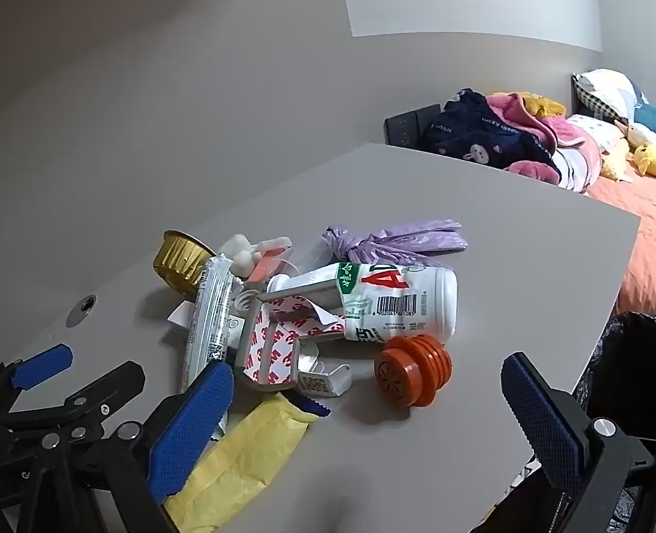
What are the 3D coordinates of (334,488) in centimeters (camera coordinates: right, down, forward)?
(0.0, 12.4, 15.3)

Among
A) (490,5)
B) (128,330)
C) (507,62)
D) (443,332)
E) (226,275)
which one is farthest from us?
(507,62)

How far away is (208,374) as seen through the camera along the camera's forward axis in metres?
0.09

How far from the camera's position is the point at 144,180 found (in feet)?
1.33

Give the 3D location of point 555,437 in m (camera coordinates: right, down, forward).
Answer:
(0.057, 0.044, 0.060)

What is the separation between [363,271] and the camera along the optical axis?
9.55 inches

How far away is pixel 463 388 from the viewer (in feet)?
0.60

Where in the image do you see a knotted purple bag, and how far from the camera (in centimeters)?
(398, 239), 30.0 centimeters

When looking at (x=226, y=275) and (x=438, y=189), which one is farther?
(x=438, y=189)

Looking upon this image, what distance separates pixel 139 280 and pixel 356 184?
13.18 inches

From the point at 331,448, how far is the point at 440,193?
322 millimetres

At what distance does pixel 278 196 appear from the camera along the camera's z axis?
1.608 ft

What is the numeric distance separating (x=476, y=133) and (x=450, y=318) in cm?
51.0

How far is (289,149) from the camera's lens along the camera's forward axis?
20.64 inches

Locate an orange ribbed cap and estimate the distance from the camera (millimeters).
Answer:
[414,370], 162 millimeters

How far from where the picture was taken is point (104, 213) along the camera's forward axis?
38.7 cm

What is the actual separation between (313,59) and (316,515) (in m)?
0.58

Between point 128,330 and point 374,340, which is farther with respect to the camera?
point 128,330

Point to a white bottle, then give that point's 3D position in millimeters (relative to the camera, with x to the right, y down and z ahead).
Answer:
(398,301), at (46, 23, 209)

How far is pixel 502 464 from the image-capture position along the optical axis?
0.446 feet
